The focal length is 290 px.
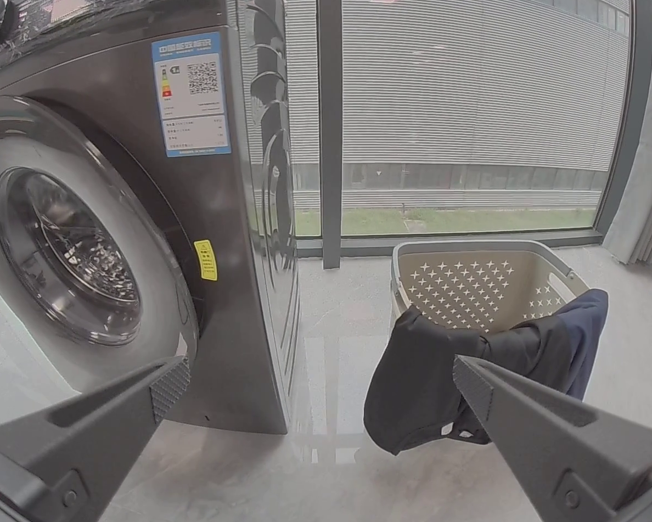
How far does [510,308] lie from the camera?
0.67m

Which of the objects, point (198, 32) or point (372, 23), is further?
point (372, 23)

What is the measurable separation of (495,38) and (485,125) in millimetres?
338

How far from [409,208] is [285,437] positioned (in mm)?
931

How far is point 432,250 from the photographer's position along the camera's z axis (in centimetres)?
59.2

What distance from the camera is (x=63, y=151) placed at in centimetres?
19.7

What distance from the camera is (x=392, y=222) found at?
1.18 meters

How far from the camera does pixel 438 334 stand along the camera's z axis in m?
0.38

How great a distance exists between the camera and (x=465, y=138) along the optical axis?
3.236ft

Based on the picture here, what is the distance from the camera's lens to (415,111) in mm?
928

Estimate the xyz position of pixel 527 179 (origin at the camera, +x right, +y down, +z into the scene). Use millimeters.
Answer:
(902, -335, 1086)

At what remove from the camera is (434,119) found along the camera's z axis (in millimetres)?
944

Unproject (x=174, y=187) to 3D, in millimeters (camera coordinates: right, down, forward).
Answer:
(-153, -71, 260)

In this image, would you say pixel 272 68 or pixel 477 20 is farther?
pixel 477 20

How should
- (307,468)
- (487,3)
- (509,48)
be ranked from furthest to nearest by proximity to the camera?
(509,48) → (487,3) → (307,468)

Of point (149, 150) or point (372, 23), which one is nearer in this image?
point (149, 150)

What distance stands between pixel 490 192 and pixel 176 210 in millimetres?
1240

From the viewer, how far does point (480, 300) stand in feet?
2.19

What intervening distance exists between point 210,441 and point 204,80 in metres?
0.68

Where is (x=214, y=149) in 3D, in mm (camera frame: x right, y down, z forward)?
(-103, -101, 239)

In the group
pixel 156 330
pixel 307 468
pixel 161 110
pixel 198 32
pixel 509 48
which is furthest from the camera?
pixel 509 48

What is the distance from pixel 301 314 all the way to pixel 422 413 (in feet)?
1.75

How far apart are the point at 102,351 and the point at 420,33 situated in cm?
123.8
